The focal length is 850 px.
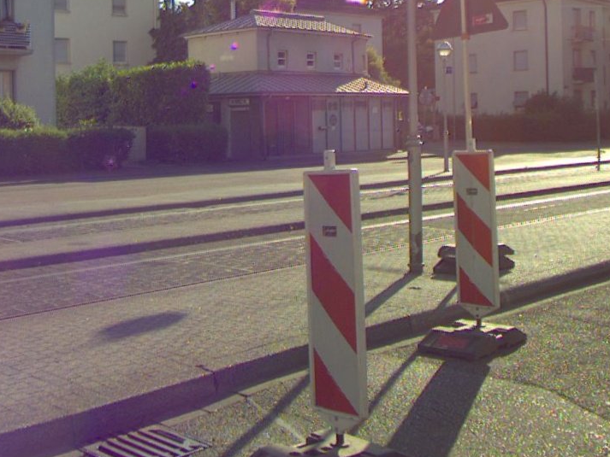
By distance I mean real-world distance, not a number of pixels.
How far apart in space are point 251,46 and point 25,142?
13.8m

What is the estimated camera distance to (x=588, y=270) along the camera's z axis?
346 inches

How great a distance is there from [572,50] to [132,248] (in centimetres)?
5914

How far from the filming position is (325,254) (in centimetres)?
1014

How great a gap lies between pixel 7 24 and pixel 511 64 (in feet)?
153

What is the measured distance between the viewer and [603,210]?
1378 cm

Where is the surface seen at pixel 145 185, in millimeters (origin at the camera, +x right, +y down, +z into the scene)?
(-3872, -961, 20453)

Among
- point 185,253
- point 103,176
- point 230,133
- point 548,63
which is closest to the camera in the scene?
point 185,253

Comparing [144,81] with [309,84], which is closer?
[144,81]

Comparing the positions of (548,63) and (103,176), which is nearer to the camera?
(103,176)

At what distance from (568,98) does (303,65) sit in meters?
25.0

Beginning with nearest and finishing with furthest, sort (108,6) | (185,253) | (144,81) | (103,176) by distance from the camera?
(185,253) → (103,176) → (144,81) → (108,6)

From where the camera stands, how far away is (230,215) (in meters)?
13.1

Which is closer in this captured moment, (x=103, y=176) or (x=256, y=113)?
(x=103, y=176)

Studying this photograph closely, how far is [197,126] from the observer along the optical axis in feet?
99.4

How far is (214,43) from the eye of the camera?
37.2m

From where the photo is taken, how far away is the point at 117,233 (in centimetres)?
1101

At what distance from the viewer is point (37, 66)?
29684mm

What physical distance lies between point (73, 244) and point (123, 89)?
79.4ft

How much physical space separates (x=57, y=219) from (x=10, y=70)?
17321mm

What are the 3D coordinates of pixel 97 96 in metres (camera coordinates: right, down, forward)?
(-8.51, -5.13, 33.92)

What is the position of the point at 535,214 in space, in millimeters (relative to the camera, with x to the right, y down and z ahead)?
(3531, -253, 14323)

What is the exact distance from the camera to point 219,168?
27721mm
